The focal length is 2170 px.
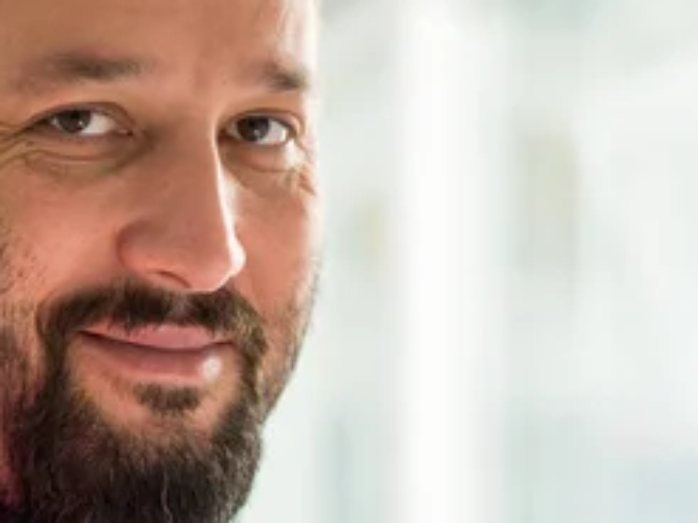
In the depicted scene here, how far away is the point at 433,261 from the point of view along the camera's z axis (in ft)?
9.57

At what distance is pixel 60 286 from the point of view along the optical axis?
116 cm

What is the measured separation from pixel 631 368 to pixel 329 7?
100 cm

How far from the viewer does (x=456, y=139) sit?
2938 millimetres

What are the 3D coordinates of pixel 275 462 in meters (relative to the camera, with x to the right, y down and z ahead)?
(-0.12, 0.33, 3.52)

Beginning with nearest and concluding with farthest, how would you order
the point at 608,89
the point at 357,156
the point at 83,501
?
the point at 83,501 → the point at 608,89 → the point at 357,156

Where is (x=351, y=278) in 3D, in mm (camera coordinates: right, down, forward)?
(4, 27, 3397)

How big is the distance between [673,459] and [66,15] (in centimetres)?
139

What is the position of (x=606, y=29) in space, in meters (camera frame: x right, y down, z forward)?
(0.31, -0.28, 2.63)

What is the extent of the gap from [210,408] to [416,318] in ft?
5.65

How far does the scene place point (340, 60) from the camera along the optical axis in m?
3.36

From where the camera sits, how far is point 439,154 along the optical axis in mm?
2941

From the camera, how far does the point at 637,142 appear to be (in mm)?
2530

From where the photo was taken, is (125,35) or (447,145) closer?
(125,35)

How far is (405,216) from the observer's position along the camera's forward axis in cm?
295

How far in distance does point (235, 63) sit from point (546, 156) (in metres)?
1.62

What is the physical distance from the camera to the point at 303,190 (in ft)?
4.25

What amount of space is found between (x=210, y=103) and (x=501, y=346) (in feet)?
5.62

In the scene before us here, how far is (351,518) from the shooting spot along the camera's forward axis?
337cm

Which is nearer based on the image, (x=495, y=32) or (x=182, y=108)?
(x=182, y=108)

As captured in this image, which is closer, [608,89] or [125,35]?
[125,35]

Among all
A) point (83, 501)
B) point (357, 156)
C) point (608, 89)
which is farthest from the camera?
point (357, 156)

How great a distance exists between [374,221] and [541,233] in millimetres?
560
